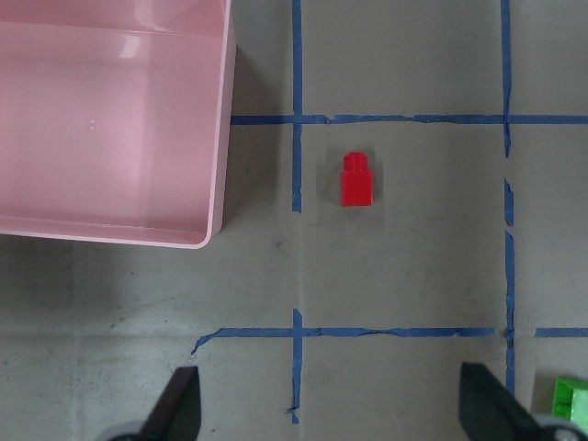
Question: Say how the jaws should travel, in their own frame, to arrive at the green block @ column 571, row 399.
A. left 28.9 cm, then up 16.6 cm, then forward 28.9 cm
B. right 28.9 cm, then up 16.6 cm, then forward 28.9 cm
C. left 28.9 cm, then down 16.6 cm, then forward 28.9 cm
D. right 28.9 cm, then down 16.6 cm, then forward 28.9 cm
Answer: D.

